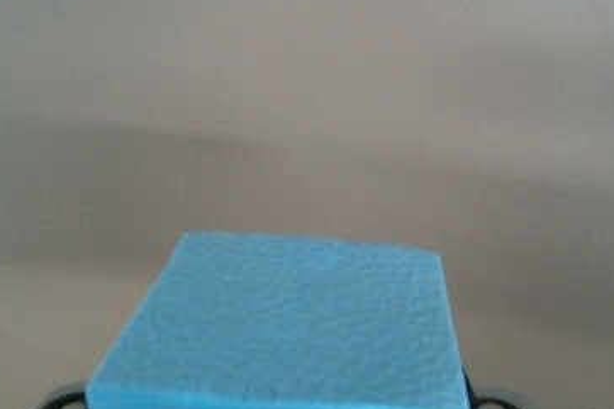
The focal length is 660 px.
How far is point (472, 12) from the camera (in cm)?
27.4
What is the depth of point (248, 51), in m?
0.28
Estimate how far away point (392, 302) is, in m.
0.13
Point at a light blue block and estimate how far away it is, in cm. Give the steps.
Position in the image: (301, 350)
Edge pixels: (94, 378), (463, 378)
Apparent size = 463 - 94 = 369 px
Physical size ≈ 6.0 cm
Distance = focal length × physical size / apparent size = 660 × 6.0 / 369 = 10.7 cm
